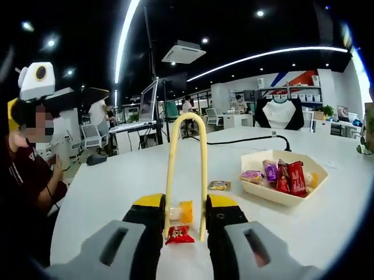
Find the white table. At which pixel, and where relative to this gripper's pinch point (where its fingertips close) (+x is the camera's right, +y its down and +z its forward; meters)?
(117, 181), offset (-0.186, 0.053, 0.136)

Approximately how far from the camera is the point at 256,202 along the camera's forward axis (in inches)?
6.09

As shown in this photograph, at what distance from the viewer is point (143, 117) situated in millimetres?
785

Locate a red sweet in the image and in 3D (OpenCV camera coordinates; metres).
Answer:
[179,234], at (-0.007, 0.106, 0.106)

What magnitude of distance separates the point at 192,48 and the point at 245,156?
309.2 centimetres

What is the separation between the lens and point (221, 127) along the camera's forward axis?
404.9 cm

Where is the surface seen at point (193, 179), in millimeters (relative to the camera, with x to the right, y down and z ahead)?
(18, 90, 264)

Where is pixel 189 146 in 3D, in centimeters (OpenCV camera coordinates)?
(1.7, 3.1, 54.4)

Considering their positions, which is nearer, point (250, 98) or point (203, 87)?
point (250, 98)

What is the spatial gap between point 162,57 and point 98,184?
384.7 centimetres

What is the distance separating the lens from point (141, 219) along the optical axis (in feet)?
0.202

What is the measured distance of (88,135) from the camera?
6.659ft

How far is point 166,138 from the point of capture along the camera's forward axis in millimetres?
2062

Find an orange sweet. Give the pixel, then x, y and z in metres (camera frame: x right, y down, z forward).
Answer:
(182, 211), at (-0.004, 0.098, 0.144)

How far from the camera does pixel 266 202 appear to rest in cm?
14.7

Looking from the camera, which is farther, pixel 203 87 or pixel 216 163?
pixel 203 87

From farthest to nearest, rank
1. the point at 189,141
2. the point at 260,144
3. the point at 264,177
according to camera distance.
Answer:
the point at 189,141
the point at 260,144
the point at 264,177

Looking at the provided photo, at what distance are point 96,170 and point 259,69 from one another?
5.720 meters

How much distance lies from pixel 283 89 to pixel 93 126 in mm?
6048

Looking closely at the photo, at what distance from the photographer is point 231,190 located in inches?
7.95

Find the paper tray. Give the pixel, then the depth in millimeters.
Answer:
[271, 191], 131 millimeters
